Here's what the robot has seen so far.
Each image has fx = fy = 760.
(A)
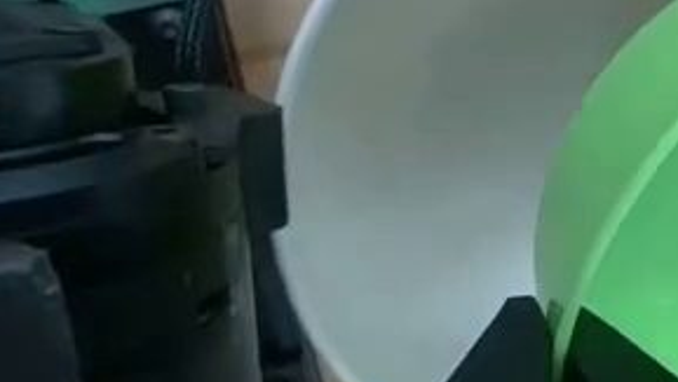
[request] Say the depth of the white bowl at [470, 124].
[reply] roughly 21 centimeters
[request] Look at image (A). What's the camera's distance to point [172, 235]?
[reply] roughly 8 centimeters
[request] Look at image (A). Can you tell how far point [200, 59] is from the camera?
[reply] roughly 19 centimeters
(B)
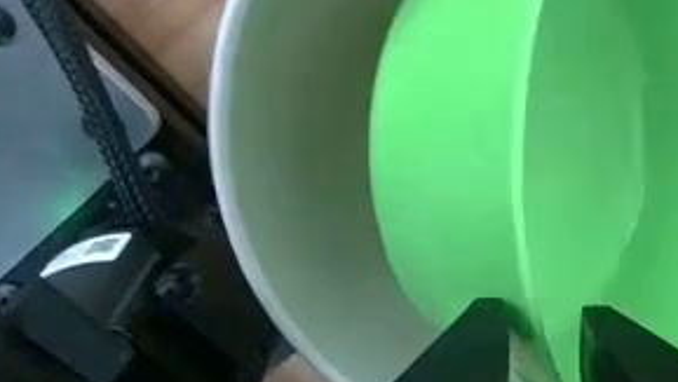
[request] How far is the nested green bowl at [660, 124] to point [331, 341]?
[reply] roughly 10 centimeters
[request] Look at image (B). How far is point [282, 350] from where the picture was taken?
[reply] roughly 21 centimeters
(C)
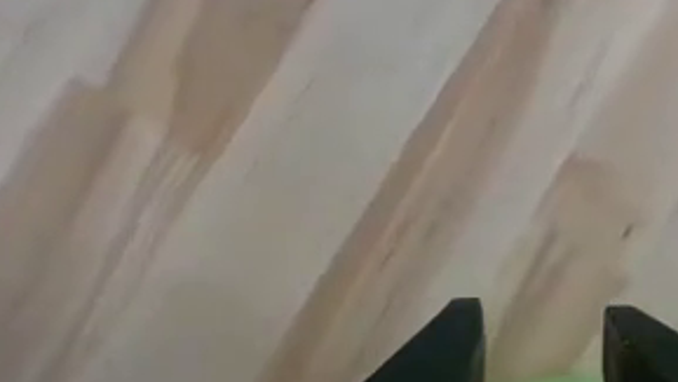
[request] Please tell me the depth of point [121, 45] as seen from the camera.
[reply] roughly 22 centimeters
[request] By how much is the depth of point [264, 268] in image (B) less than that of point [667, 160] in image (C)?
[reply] 9 centimeters
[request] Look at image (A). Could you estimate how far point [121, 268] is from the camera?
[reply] roughly 8 centimeters
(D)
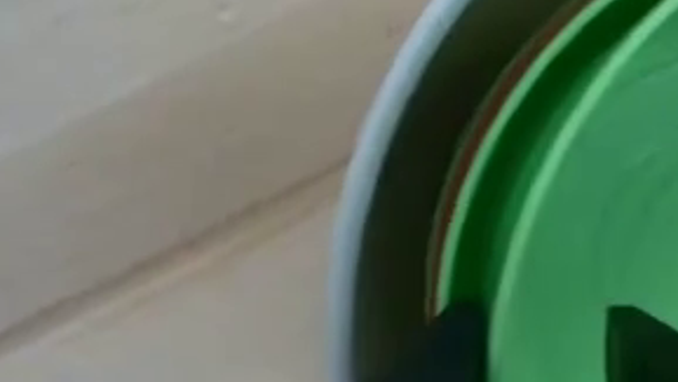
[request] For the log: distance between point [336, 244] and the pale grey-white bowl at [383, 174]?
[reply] roughly 2 centimeters
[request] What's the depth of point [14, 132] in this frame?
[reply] roughly 16 centimeters
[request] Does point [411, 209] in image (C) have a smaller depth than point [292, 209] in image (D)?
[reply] no
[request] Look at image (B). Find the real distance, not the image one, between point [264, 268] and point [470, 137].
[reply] roughly 6 centimeters
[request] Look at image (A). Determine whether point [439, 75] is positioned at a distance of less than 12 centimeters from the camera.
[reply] no
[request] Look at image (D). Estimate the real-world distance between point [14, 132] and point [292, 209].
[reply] roughly 5 centimeters
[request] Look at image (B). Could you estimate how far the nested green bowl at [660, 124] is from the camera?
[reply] roughly 18 centimeters
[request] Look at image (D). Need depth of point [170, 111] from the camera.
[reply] roughly 16 centimeters
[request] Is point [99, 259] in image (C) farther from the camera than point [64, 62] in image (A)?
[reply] yes
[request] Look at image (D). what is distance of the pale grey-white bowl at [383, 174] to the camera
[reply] roughly 16 centimeters
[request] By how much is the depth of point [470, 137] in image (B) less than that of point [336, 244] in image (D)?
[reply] 6 centimeters
